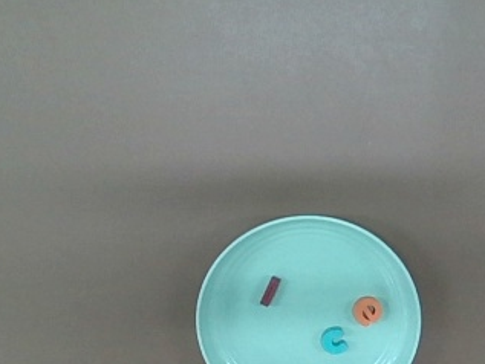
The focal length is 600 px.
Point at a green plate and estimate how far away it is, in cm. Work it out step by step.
Pixel: (263, 352)
Edges: (196, 320), (419, 320)
Size in pixels = 419 − 196 = 223 px
Physical size ≈ 19.7 cm
Distance = focal length × physical size / size in pixels = 600 × 19.7 / 223 = 53.0 cm
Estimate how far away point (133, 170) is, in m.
0.52
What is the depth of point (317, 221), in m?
0.50
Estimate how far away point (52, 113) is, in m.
0.50
